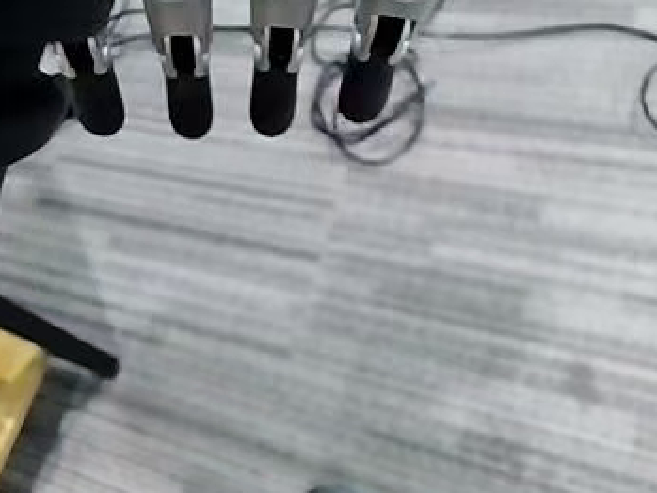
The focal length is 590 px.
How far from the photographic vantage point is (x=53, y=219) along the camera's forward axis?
786mm

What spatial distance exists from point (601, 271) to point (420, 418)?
0.808 feet

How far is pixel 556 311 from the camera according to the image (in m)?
0.663

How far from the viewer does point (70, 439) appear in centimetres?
66.2

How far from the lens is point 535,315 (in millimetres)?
664

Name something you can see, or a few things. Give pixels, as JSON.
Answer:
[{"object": "grey carpeted floor", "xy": [575, 281]}]

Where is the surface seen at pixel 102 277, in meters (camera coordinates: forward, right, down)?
(0.740, -0.293, 0.041)

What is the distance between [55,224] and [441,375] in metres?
0.538

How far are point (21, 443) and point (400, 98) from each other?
0.636m

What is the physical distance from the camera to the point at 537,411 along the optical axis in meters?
0.627

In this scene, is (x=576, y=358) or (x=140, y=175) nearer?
(x=576, y=358)

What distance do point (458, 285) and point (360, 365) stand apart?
0.141 metres

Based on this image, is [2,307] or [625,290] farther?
[625,290]

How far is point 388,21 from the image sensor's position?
14.4 centimetres

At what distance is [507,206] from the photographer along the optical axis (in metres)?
0.717

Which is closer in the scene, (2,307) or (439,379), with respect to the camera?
(2,307)

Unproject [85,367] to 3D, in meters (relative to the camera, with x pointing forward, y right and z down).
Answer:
(0.633, -0.269, 0.135)

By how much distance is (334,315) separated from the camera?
0.686 metres
